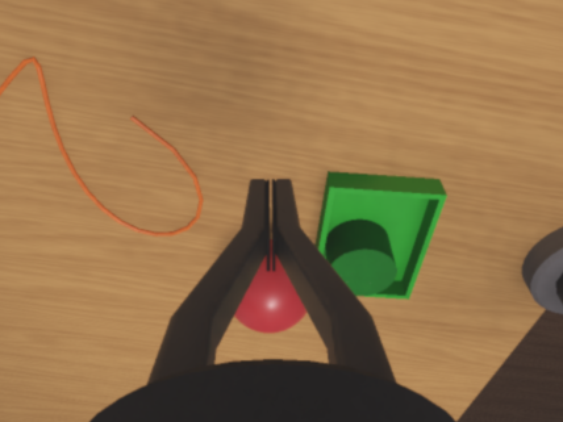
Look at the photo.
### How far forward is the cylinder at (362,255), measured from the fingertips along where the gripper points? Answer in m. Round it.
The cylinder at (362,255) is 0.09 meters ahead.

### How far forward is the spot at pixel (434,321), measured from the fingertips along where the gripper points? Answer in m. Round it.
The spot at pixel (434,321) is 0.13 meters ahead.

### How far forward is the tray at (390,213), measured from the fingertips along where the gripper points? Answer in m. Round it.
The tray at (390,213) is 0.13 meters ahead.

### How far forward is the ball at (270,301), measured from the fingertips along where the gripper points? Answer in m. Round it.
The ball at (270,301) is 0.07 meters ahead.

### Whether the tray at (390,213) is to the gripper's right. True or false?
True.

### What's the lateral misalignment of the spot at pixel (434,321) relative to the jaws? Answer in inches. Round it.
6 inches to the right to line up with the spot at pixel (434,321).

